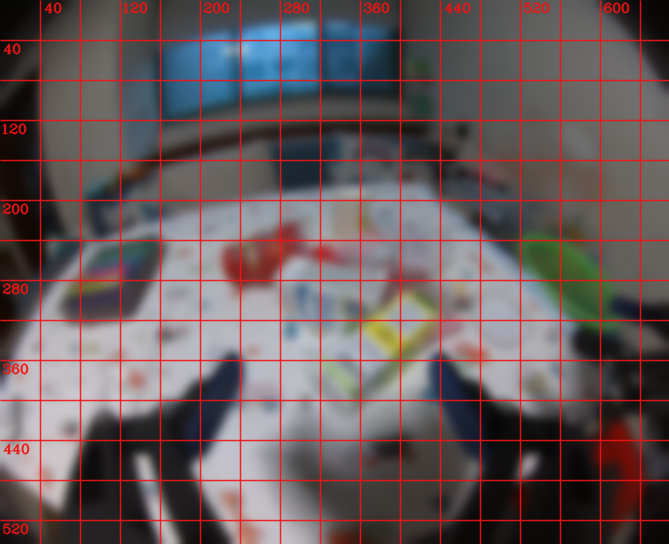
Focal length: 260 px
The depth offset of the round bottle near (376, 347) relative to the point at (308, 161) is -41.4 inches.
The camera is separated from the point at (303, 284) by 9.5 inches.
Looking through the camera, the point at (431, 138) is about 50.5 inches away.
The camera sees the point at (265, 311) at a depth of 11.9 inches.
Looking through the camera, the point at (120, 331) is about 10.8 inches away.
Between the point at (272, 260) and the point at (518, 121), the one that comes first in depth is the point at (272, 260).
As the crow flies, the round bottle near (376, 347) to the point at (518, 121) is 55.3 inches.
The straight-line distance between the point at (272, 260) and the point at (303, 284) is 3.0 inches.
